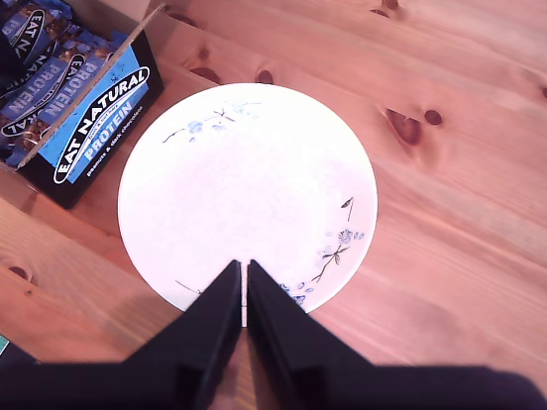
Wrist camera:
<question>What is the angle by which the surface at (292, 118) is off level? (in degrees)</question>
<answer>Approx. 48°.</answer>
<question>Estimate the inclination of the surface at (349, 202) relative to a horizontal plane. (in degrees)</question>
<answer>Approx. 44°.</answer>
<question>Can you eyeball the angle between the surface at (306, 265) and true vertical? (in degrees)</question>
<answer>Approx. 73°.</answer>
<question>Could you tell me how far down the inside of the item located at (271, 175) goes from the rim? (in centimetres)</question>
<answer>Approx. 2.9 cm.</answer>
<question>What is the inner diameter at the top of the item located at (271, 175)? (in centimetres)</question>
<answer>Approx. 17.8 cm.</answer>
